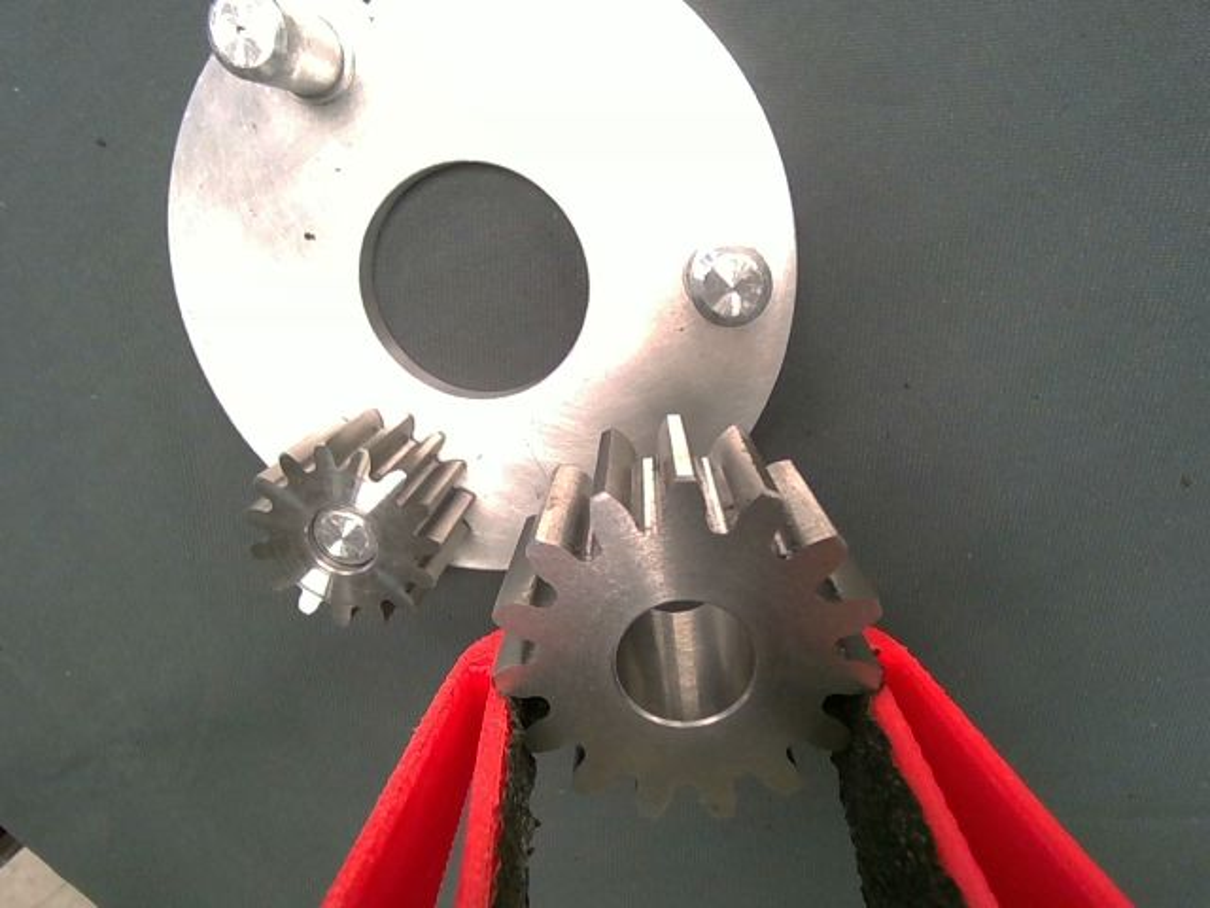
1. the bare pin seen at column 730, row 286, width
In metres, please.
Approximately 0.017 metres.
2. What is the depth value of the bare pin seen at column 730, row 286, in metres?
Approximately 0.146 metres.
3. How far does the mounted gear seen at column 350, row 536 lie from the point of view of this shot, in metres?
Approximately 0.146 metres.
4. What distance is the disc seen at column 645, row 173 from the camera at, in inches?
Approximately 5.6 inches.
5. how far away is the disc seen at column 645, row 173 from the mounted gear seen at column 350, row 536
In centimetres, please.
Approximately 9.3 centimetres.
